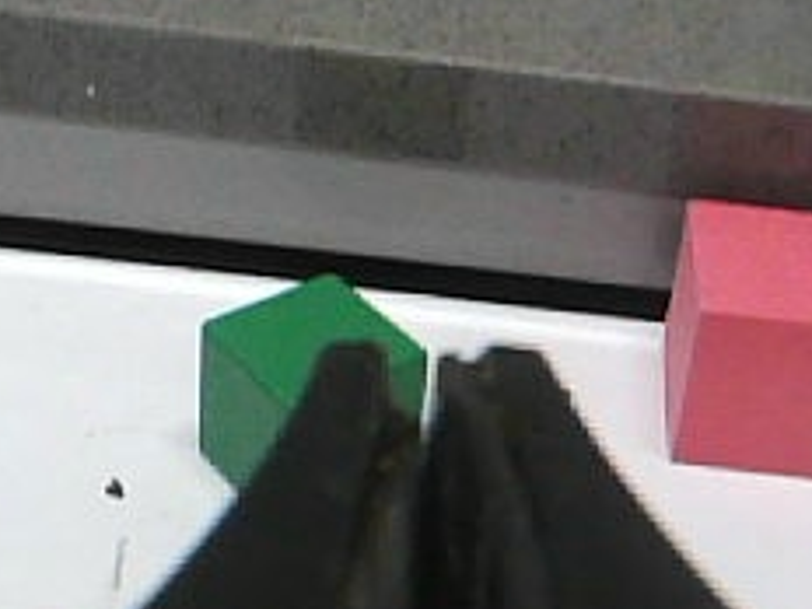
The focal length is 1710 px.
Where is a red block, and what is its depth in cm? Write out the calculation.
Pixel: (785, 316)
Edges: (765, 471), (796, 211)
Size in the image = sqrt((796 - 765)**2 + (471 - 211)**2) = 262 px
Physical size ~ 8.2 cm
Depth = focal length * physical size / size in the image = 1710 * 8.2 / 262 = 53.5 cm
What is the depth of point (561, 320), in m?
0.593
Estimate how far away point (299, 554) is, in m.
0.086
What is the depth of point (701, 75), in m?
0.560
